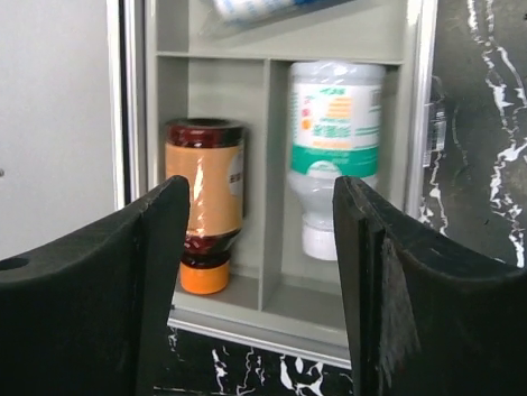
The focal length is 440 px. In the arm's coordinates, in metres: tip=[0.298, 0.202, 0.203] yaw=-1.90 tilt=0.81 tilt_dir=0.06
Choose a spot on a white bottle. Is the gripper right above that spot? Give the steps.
White bottle: at (334, 93)
Spot straight below the gripper: (315, 151)
Error right in the image ≈ 0.009 m
Error up in the image ≈ 0.027 m
Image right, in the arm's axes = (cos(yaw), sin(yaw)) = (cos(-1.90), sin(-1.90)) = (-0.323, -0.946)
Image up, in the arm's axes = (-sin(yaw), cos(yaw)) = (0.946, -0.323)
Move = error right * image right + error up * image up = 0.009 * (-0.323, -0.946) + 0.027 * (0.946, -0.323) = (0.023, -0.017) m
Target = tip + move = (0.298, 0.202) + (0.023, -0.017) = (0.321, 0.185) m
Distance to move = sqrt(0.023^2 + (-0.017)^2) = 0.029 m
Lined up (within 0.02 m)? 0.029 >= 0.02, so no
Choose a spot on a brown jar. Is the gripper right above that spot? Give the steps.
Brown jar: at (205, 147)
Spot straight below the gripper: (315, 151)
Error right in the image ≈ -0.059 m
Error up in the image ≈ -0.002 m
Image right, in the arm's axes = (cos(yaw), sin(yaw)) = (cos(-1.90), sin(-1.90)) = (-0.323, -0.946)
Image up, in the arm's axes = (-sin(yaw), cos(yaw)) = (0.946, -0.323)
Move = error right * image right + error up * image up = -0.059 * (-0.323, -0.946) + (-0.002) * (0.946, -0.323) = (0.017, 0.056) m
Target = tip + move = (0.298, 0.202) + (0.017, 0.056) = (0.315, 0.258) m
Distance to move = sqrt(0.017^2 + 0.056^2) = 0.059 m
Lined up (within 0.02 m)? 0.059 >= 0.02, so no
